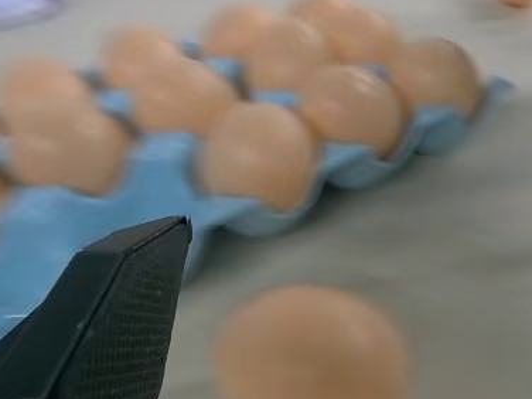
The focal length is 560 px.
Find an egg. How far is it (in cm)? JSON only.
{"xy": [259, 154], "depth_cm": 20.4}
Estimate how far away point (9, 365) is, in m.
0.06
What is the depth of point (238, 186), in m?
0.20
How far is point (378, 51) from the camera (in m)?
0.27
